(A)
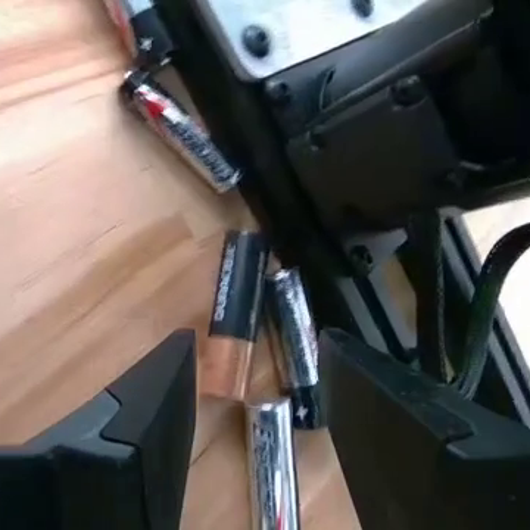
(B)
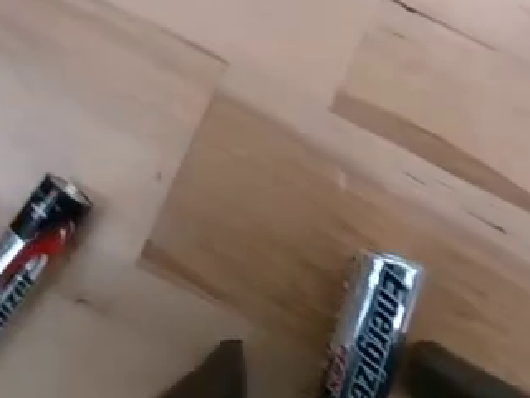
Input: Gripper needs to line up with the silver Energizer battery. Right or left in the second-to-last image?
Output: left
